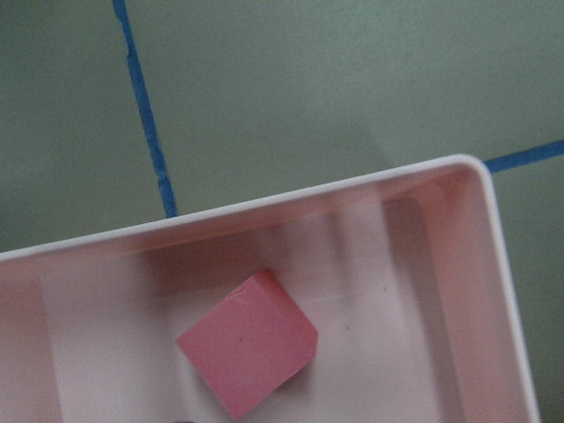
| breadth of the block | 7.9 centimetres. |
